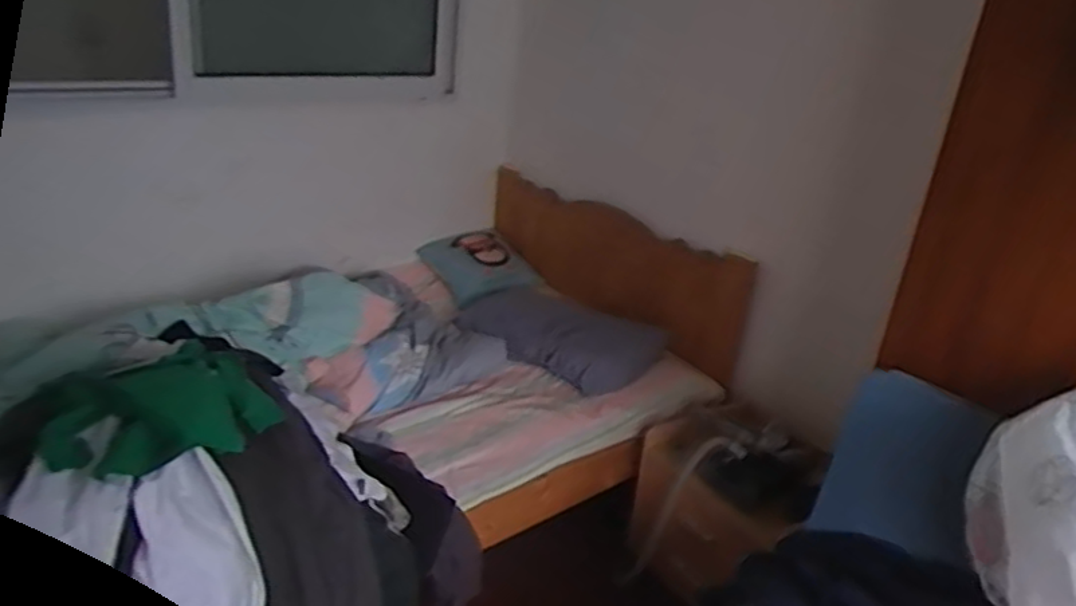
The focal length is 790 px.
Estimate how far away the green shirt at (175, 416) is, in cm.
158.7
